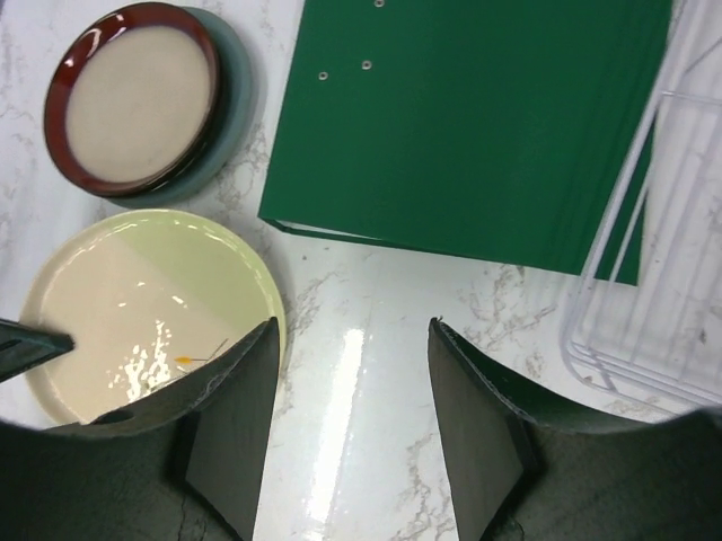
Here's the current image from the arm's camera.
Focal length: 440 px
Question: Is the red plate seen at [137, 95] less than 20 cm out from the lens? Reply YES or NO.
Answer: NO

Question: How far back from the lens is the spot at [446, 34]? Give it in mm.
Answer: 340

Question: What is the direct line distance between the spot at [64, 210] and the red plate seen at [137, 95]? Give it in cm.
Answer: 16.4

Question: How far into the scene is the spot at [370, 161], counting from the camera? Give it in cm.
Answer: 33.2

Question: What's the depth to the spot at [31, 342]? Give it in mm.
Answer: 344

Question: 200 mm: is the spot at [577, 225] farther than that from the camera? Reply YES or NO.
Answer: YES

